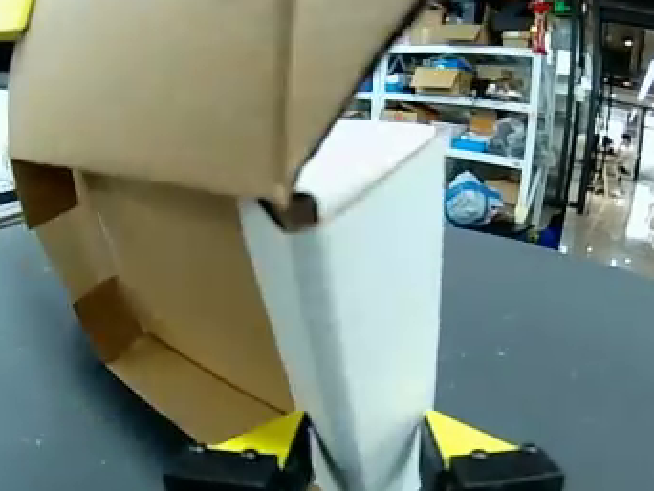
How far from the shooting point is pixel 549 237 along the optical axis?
2300 mm

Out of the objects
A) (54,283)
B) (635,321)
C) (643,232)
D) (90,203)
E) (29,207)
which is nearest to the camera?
(29,207)

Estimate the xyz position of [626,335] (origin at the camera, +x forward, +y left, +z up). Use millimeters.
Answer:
(256, -243, -73)

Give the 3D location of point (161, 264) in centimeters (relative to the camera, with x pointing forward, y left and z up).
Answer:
(18.8, 8.2, -0.9)

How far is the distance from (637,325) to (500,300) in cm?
13.4

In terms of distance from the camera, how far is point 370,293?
0.226 ft

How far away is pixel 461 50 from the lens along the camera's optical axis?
2285 mm

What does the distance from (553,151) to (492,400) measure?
275.8 cm

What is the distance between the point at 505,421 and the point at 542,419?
0.073 ft

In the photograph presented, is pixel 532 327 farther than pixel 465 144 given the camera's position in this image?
No

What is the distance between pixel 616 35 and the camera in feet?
12.226

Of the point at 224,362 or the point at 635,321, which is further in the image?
the point at 635,321

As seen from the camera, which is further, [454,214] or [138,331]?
[454,214]

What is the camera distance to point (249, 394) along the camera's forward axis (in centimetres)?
17.8

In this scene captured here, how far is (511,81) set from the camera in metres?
2.265

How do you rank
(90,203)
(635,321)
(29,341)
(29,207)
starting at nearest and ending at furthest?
(29,207), (90,203), (29,341), (635,321)

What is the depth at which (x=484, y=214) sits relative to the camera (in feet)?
7.479

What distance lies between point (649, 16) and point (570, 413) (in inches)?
189.50

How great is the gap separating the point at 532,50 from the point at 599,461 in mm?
2508

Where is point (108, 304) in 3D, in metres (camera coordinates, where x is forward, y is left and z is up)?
(0.226, 0.140, -0.036)

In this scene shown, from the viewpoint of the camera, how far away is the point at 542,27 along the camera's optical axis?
6.297 ft

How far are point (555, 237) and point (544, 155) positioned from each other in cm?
56.0

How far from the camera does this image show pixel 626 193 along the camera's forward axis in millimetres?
4681
